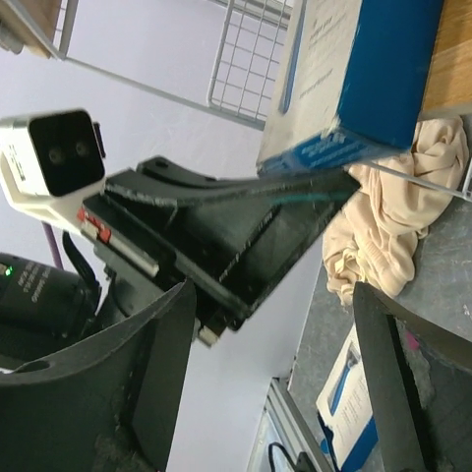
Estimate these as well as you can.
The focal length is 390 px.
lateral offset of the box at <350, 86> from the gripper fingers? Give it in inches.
right by 1.0 inches
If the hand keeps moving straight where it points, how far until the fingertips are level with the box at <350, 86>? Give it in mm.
approx. 44 millimeters
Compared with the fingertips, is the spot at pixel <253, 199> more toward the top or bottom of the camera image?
top
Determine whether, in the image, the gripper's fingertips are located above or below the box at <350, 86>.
below
